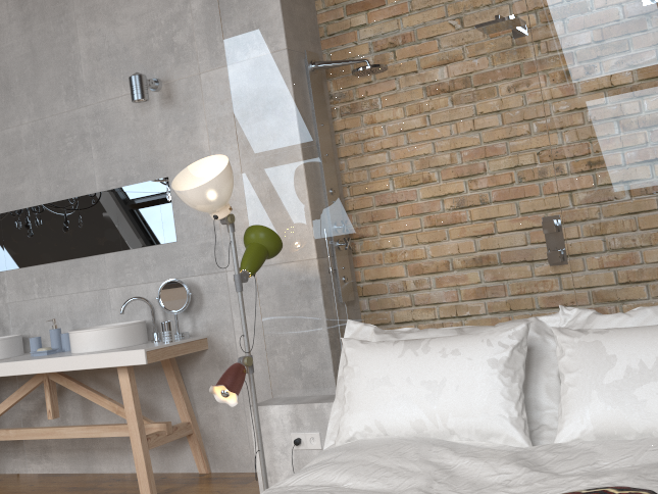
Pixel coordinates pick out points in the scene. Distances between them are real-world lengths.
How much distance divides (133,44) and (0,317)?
204 cm

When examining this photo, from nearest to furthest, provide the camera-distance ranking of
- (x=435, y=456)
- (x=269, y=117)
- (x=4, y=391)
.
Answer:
(x=435, y=456), (x=269, y=117), (x=4, y=391)

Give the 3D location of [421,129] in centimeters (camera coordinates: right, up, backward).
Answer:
(39, 49, -379)

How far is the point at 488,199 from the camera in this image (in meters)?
3.68

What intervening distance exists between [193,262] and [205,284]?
0.48 feet

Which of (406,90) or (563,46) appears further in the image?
(406,90)

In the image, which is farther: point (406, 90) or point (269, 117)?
point (269, 117)

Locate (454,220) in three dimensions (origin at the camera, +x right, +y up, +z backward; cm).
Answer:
(51, 11, -375)

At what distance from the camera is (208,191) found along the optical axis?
3.58 meters

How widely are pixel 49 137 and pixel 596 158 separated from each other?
350 cm

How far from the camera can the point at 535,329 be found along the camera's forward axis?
3.38m

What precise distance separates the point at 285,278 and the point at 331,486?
4.66ft

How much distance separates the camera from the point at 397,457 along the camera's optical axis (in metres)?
2.94

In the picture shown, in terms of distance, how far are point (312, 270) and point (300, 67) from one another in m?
0.91

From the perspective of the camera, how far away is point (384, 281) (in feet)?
12.8

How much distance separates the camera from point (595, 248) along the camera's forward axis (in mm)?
3508

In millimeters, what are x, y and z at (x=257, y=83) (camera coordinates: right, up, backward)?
(-330, 758, -4145)

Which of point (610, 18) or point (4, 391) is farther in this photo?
point (4, 391)

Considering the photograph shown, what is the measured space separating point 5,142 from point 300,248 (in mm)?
2698

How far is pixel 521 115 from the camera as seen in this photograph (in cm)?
360

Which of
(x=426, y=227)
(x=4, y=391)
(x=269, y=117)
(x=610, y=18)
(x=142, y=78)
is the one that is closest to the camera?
(x=610, y=18)

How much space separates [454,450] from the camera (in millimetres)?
2931

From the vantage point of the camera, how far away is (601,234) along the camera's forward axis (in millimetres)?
3495
